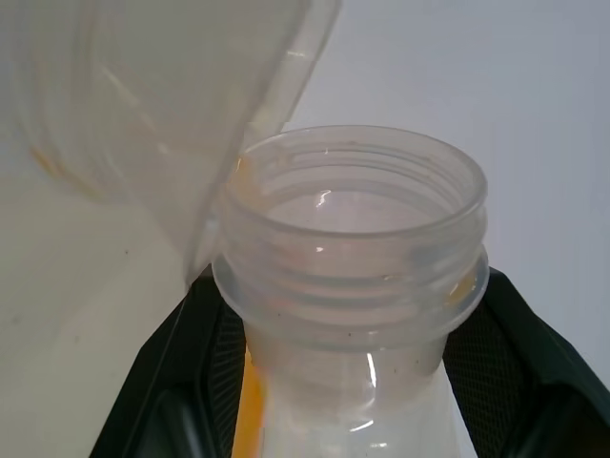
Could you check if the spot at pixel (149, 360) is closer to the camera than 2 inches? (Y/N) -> N
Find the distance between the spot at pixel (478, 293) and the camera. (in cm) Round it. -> It's roughly 7 centimeters from the lens.
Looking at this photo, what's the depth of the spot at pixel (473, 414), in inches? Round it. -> Roughly 3 inches from the viewpoint.
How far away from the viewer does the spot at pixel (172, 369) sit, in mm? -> About 60 millimeters.
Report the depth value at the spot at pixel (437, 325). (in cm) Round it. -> 7 centimeters or so.
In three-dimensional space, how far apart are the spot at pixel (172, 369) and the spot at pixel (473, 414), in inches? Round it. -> It comes to 2 inches.
